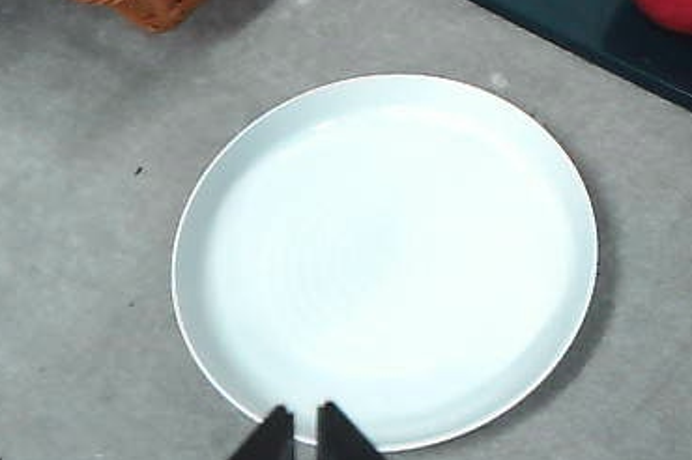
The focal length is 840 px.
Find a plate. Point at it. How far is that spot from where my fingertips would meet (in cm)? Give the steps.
Where the fingertips would meet: at (307, 431), depth ≈ 12.3 cm
Plate: at (388, 242), depth ≈ 38.4 cm
Forward = object depth - fingertip depth = 38.4 - 12.3 = 26.1 cm
Right of the fingertips ≈ 3.9 cm
Down from the fingertips ≈ -2.4 cm
Distance = √(forward² + right² + down²) = √(26.1² + 3.9² + (-2.4)²) = 26.5 cm
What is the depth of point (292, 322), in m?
0.374
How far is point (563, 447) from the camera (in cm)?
32.8
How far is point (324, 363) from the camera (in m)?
0.362
